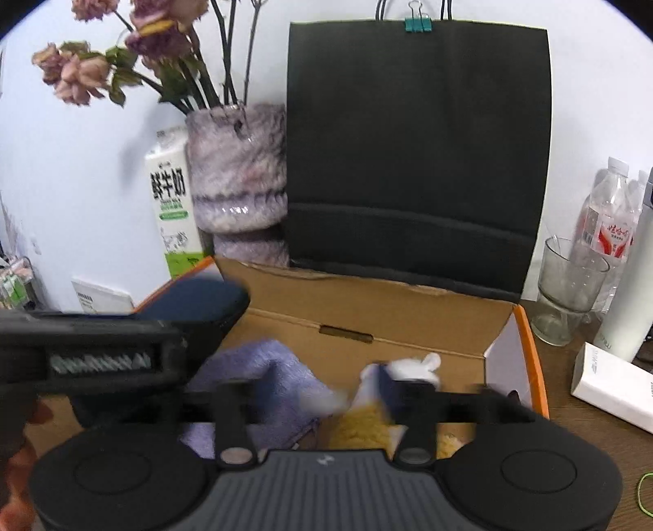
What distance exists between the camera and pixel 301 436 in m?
0.21

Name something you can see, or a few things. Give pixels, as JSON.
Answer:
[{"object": "water bottle", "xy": [612, 221]}, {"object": "empty glass", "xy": [571, 286]}, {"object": "white carton", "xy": [612, 388]}]

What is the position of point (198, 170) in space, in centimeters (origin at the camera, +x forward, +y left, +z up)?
(30.3, 14.7, 14.2)

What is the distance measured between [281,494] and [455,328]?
0.849 feet

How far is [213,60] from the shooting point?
317 mm

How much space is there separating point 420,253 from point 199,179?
0.842 ft

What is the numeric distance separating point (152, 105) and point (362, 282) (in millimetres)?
502

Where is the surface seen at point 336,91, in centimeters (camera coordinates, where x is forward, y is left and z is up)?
(24.0, -0.9, 19.1)

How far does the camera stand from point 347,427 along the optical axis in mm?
167

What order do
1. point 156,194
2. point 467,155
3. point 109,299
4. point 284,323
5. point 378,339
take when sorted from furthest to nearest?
1. point 109,299
2. point 156,194
3. point 284,323
4. point 378,339
5. point 467,155

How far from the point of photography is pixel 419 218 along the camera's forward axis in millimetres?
272

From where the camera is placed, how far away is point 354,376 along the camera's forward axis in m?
0.27

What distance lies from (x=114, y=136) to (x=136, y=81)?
33.8cm

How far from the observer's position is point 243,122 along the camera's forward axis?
27.0 centimetres

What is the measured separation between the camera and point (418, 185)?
0.26 metres

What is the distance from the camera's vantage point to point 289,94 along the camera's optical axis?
0.25 metres

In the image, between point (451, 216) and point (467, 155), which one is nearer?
point (467, 155)

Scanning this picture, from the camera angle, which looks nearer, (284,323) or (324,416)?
(324,416)
